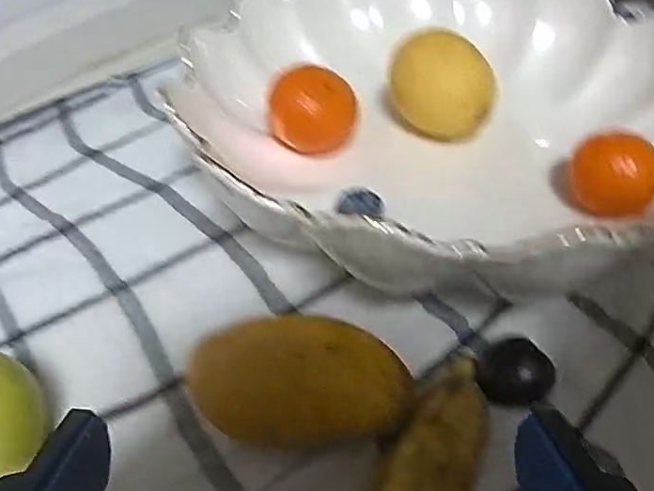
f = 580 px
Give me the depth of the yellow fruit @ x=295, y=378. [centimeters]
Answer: 17.9 cm
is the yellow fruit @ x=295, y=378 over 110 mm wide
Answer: no
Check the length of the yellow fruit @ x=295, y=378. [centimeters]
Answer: 7.2 cm
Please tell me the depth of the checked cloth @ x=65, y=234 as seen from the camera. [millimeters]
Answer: 289 mm
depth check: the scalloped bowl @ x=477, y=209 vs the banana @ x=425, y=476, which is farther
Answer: the scalloped bowl
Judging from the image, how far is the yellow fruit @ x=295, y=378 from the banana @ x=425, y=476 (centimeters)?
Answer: 5.0 cm
